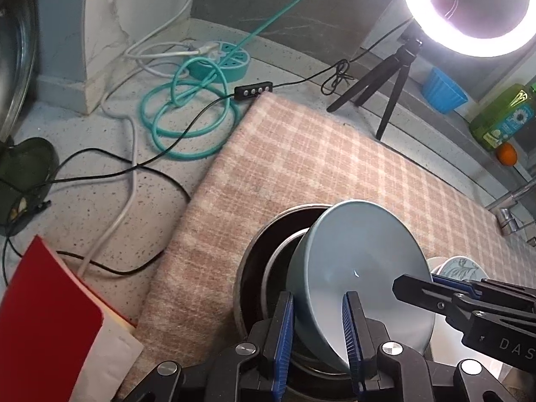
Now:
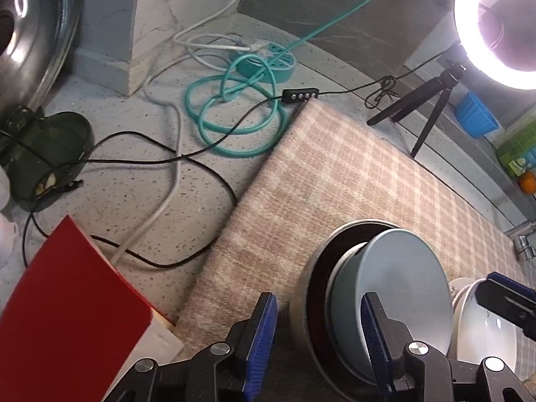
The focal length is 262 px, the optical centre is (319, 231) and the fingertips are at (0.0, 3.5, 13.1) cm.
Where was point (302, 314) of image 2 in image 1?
[238, 307]
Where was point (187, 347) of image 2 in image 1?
[147, 348]
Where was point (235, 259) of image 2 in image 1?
[187, 259]
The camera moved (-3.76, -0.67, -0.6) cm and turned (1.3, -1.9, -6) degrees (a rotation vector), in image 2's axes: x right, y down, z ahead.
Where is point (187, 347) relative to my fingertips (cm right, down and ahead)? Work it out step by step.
Same point in image 1: (147, 348)
Lens distortion: too large to triangulate
Depth ≈ 16.3 cm
Right of the camera ≈ -9.8 cm
Down from the camera ≈ 8.6 cm
From the fingertips = (right, down, depth) - fingertips = (-9.8, 8.6, 16.3) - (0.0, 3.5, 13.1) = (-9.8, 5.1, 3.2) cm
Between the fingers? no
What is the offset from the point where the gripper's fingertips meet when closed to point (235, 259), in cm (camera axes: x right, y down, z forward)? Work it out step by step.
Same point in image 1: (187, 259)
Lens distortion: too large to triangulate
Depth ≈ 21.1 cm
Right of the camera ≈ -7.0 cm
Down from the camera ≈ 2.4 cm
From the fingertips = (right, down, depth) - fingertips = (-7.0, 2.4, 21.1) - (0.0, 3.5, 13.1) = (-7.0, -1.1, 8.0) cm
Between the fingers? no
